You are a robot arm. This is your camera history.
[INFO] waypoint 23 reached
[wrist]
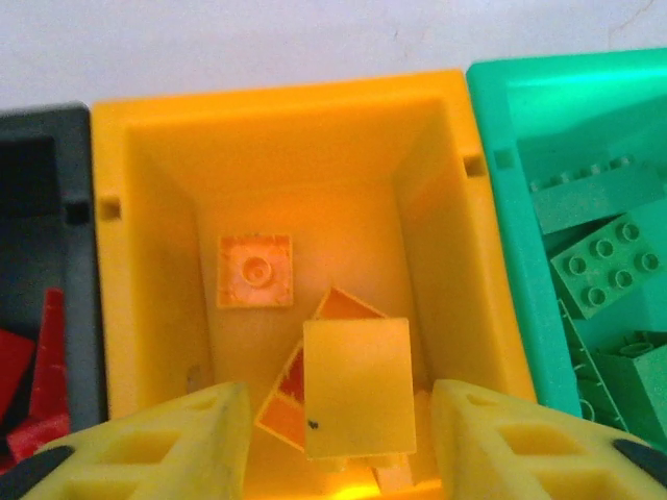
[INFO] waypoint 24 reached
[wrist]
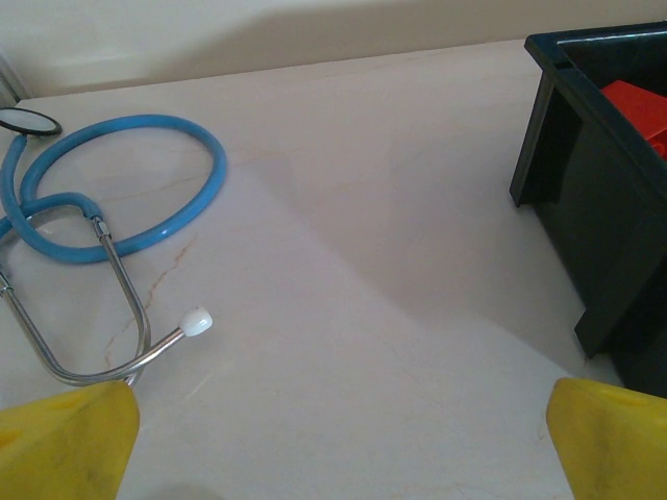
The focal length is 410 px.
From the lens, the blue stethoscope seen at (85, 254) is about 0.226 m away.
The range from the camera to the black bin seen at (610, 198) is 0.153 m.
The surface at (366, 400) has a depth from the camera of 0.164 m.
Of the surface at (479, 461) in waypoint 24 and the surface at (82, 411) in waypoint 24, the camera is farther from the surface at (479, 461) in waypoint 24.
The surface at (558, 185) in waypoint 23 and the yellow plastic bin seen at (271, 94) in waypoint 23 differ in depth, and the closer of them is the yellow plastic bin seen at (271, 94) in waypoint 23.
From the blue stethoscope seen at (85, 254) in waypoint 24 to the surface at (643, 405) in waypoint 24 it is 0.248 m.
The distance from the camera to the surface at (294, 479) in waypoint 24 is 0.147 m.
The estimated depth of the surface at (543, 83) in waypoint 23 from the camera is 0.137 m.
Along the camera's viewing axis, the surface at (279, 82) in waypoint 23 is 0.213 m out.
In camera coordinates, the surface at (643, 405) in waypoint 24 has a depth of 0.075 m.
